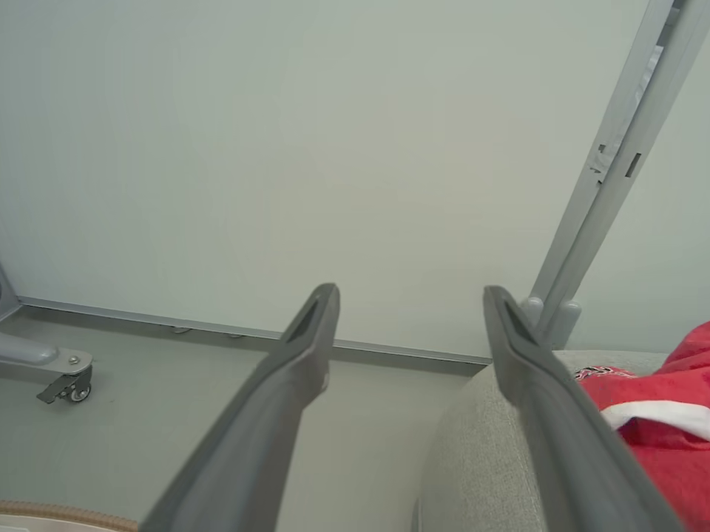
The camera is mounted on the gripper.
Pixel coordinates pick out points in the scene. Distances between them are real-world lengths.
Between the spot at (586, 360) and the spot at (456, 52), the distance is 384 millimeters.
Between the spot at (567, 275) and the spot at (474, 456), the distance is 392 millimeters.
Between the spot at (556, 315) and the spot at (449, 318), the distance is 187 millimeters.
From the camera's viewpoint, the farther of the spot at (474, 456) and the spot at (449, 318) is the spot at (449, 318).
